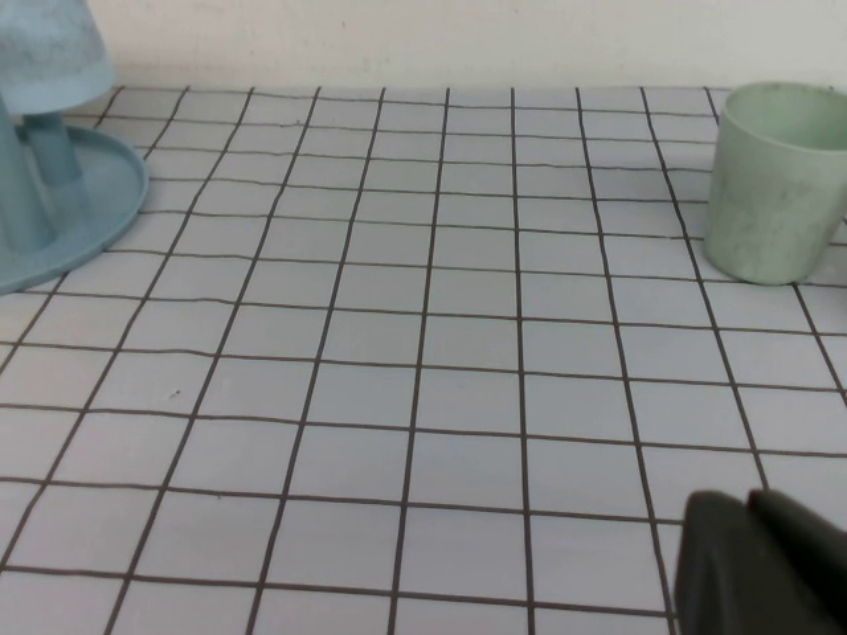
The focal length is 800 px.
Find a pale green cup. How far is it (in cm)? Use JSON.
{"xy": [773, 177], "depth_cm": 35.1}
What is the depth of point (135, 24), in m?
0.504
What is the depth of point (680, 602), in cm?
11.5
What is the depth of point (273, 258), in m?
0.398
